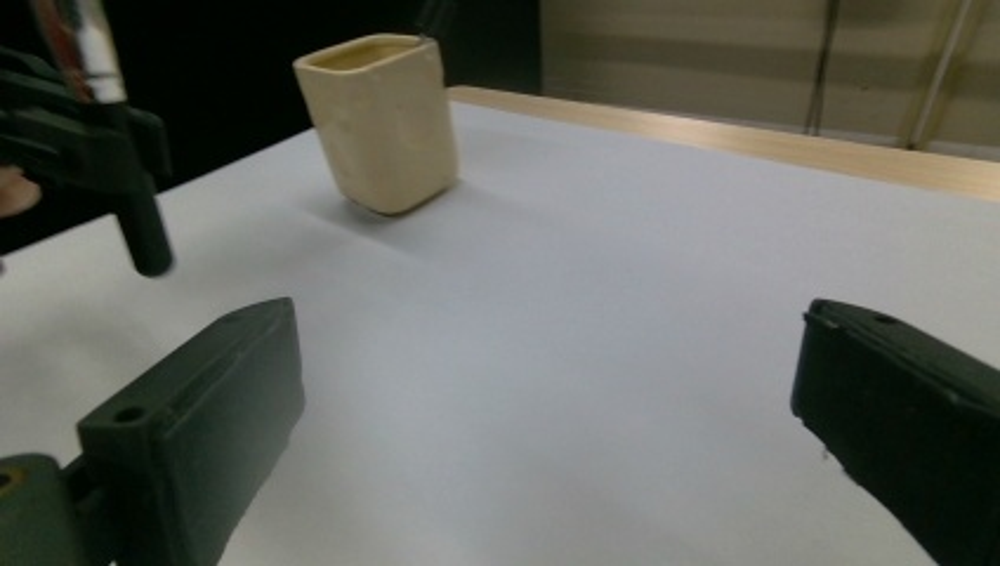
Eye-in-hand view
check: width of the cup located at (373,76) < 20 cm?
yes
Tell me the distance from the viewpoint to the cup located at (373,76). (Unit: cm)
around 32.2 cm
